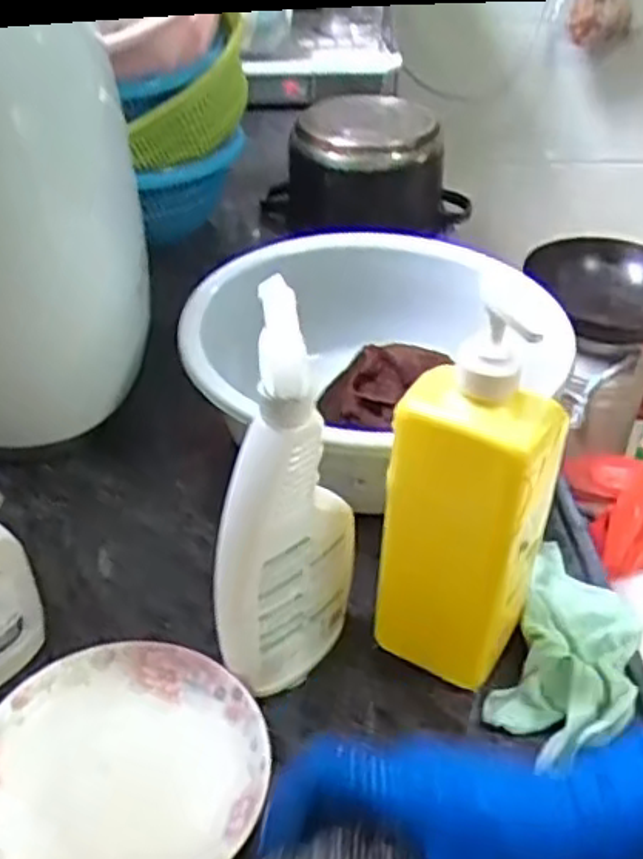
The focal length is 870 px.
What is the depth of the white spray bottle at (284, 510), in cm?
52.1
